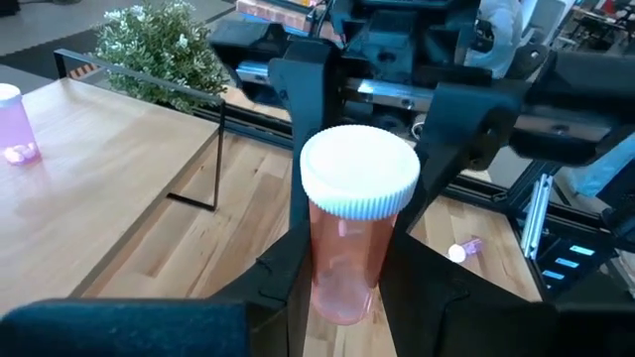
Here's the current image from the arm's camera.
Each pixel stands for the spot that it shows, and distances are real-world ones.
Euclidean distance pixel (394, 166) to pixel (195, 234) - 41.6 cm
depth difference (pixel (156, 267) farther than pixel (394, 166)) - 31.5 cm
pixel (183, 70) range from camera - 46.6 cm
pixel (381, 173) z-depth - 7.1 cm
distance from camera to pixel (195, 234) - 43.7 cm
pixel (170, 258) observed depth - 40.1 cm
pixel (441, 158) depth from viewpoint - 14.3 cm
